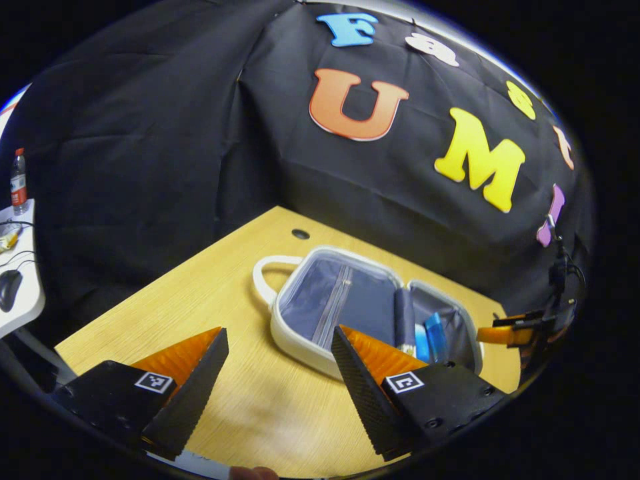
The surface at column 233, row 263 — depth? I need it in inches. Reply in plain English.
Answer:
Seen from the camera, the surface at column 233, row 263 lies at a depth of 13.8 in.
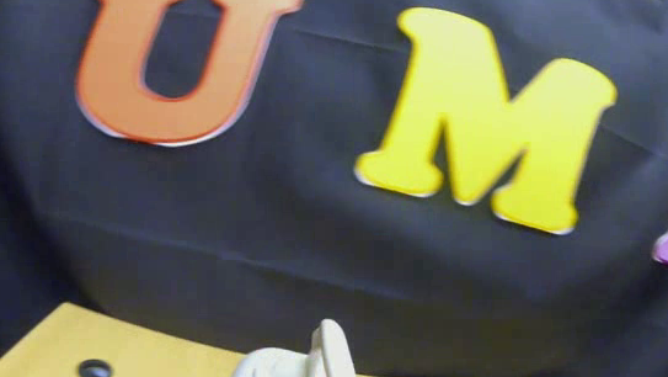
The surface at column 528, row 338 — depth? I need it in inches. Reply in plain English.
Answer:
Seen from the camera, the surface at column 528, row 338 lies at a depth of 21.3 in.
